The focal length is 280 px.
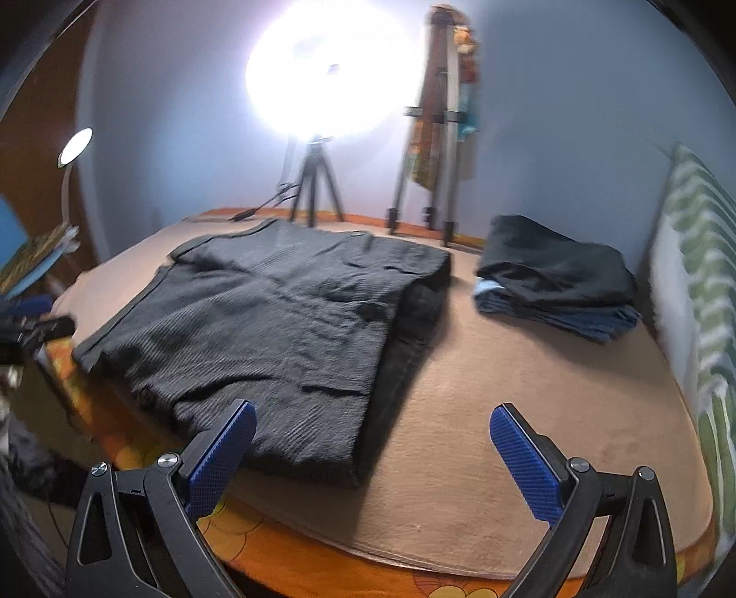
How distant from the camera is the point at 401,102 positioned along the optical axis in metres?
0.457

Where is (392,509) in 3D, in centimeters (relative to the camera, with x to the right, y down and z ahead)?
(1.4, 12.2, 15.2)

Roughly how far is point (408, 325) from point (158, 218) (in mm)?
1194

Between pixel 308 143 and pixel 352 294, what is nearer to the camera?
pixel 352 294

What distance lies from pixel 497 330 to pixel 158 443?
1.183 ft

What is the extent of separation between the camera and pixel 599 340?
30.0 cm

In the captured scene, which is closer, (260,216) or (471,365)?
(471,365)

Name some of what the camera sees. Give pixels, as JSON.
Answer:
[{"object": "green striped pillow", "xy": [699, 285]}]

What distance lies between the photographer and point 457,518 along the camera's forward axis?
5.71 inches

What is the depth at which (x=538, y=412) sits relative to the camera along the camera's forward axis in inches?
8.43

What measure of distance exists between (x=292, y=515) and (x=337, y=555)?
3.8 centimetres

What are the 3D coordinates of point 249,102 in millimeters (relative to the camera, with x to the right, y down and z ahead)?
(-322, -572, 537)

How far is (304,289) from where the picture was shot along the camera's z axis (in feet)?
1.043

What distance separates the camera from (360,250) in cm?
41.9

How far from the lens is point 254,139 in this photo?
600mm

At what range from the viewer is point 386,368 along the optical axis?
0.788 feet

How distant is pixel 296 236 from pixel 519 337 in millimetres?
370

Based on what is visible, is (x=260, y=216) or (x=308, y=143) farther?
(x=260, y=216)
